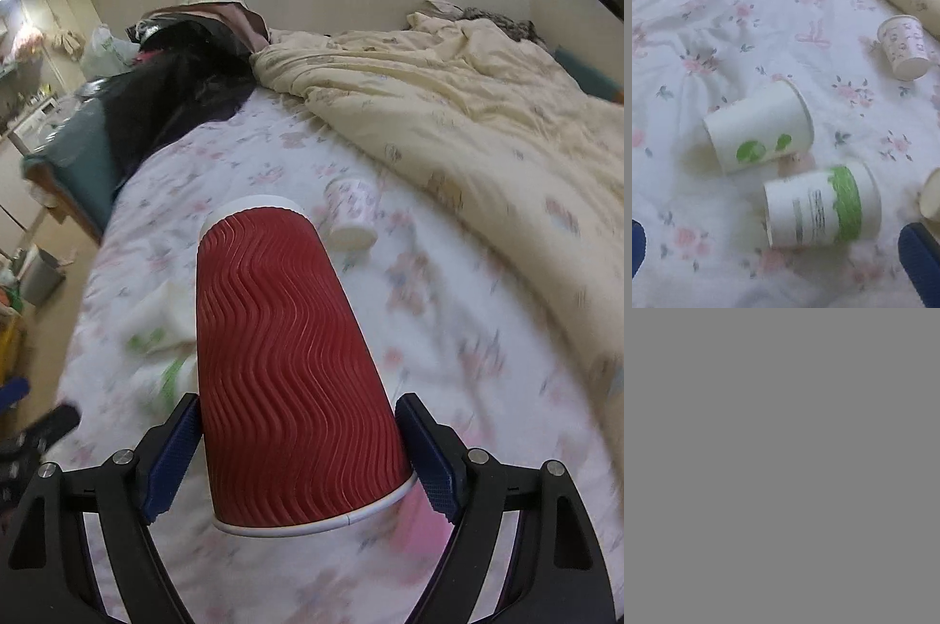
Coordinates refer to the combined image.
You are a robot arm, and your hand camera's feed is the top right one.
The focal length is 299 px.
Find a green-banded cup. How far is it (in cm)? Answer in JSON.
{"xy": [819, 206], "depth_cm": 21.0}
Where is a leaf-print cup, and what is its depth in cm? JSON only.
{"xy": [756, 133], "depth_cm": 24.0}
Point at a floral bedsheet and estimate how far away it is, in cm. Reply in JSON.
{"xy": [720, 20], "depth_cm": 37.2}
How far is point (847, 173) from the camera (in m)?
0.223
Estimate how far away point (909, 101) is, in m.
0.368
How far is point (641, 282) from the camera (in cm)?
20.5
